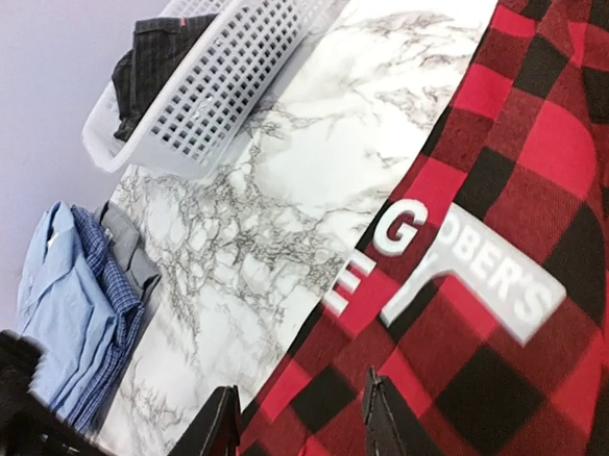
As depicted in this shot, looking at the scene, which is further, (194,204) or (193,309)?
(194,204)

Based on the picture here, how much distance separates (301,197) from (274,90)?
5.91 inches

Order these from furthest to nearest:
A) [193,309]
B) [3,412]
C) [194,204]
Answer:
1. [194,204]
2. [193,309]
3. [3,412]

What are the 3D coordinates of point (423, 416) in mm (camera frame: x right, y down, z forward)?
(56, 88, 145)

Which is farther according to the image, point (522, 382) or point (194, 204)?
point (194, 204)

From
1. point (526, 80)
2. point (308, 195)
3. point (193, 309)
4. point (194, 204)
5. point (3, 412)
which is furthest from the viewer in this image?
point (194, 204)

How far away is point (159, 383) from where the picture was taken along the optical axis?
0.291 meters

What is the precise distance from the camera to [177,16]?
44.3 centimetres

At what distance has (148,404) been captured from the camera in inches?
11.36

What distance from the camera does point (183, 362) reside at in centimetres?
28.3

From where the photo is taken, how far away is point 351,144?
0.267 metres

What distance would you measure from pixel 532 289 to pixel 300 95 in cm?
27.1

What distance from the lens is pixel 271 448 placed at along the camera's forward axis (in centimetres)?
19.1

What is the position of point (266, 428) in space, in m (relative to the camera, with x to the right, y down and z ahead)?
(-0.023, 0.126, 0.200)

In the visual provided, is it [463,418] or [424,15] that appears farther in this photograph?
[424,15]

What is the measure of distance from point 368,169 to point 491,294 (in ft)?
0.439

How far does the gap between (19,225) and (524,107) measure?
2.215 feet

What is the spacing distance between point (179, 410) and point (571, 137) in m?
0.328

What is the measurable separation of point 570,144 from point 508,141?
33 millimetres

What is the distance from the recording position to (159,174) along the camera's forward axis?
44.2 centimetres

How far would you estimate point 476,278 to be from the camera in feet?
0.494

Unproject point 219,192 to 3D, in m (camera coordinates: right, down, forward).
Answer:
(-0.083, -0.035, 0.343)

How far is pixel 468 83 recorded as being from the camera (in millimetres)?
203
